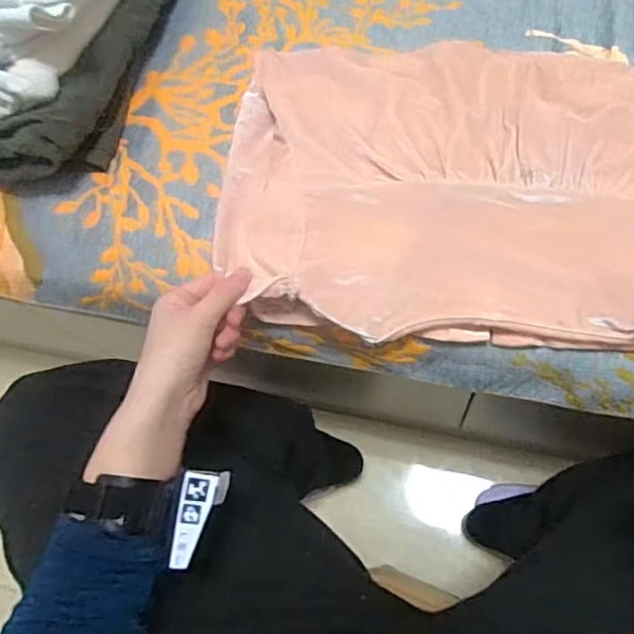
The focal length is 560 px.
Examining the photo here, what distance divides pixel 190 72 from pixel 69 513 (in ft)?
1.422

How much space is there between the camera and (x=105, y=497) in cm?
41.0

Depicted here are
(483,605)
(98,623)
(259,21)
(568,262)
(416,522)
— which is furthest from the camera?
(416,522)

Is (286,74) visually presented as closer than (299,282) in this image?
No

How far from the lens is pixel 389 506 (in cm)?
89.8

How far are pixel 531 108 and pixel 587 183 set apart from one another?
0.272ft

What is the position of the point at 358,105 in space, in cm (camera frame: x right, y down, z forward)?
(4.0, -19.8, 50.6)

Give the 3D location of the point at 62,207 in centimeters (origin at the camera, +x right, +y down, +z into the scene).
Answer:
(-24.0, -10.7, 56.0)

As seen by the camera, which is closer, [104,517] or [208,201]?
[104,517]

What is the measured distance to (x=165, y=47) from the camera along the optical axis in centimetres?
60.6

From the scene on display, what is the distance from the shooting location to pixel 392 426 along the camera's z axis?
0.906 meters

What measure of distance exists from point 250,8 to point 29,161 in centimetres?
29.5

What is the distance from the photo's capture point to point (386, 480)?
91.0cm

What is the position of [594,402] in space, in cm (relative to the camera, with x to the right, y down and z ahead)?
(24.6, 7.4, 48.1)

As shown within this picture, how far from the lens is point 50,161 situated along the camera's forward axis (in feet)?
1.712

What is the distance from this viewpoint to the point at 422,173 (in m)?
0.474

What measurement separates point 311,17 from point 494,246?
1.151 feet

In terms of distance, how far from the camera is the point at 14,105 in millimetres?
531

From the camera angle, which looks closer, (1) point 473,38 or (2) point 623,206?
(2) point 623,206

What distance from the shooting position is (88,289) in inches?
22.77

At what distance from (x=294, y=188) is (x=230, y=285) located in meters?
0.103

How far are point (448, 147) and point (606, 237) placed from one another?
0.500 ft

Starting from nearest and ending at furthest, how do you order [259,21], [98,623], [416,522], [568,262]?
[98,623], [568,262], [259,21], [416,522]
